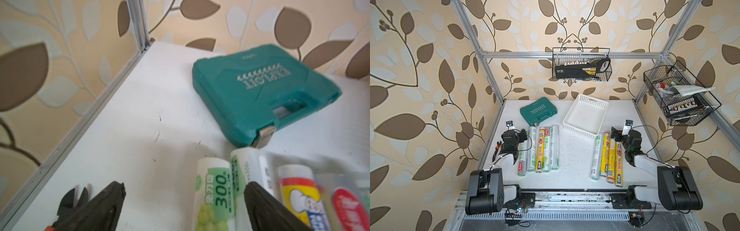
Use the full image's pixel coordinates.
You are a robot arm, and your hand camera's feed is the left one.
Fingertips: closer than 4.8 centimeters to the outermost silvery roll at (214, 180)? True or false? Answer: false
